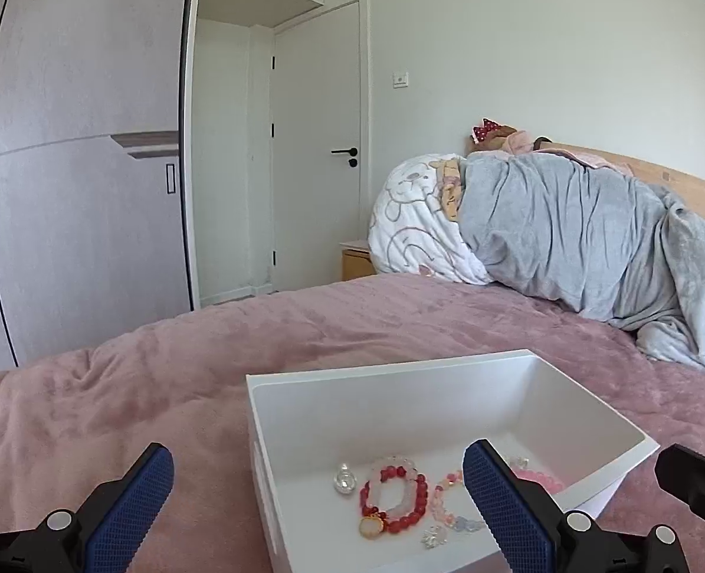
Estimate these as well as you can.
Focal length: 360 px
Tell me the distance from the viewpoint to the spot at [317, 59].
79.2 inches
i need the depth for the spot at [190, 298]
65.1 inches
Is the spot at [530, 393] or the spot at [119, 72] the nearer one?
the spot at [530, 393]
